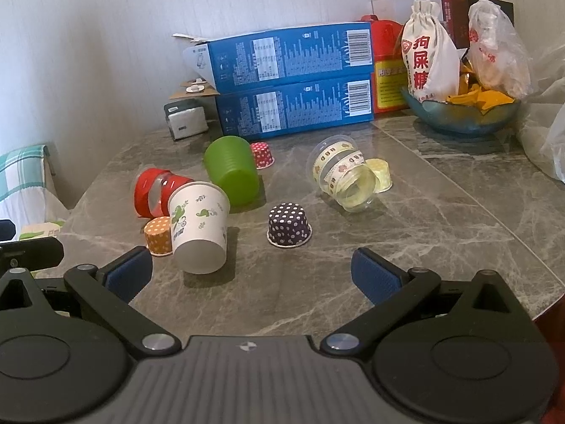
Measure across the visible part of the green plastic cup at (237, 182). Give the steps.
Actual size: about 10.4 cm
Endpoints: (219, 138), (248, 207)
Size in pixels = sqrt((248 - 219)^2 + (207 - 138)^2) = 75 px
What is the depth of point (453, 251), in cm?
25.9
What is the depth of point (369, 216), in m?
0.339
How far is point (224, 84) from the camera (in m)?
0.551
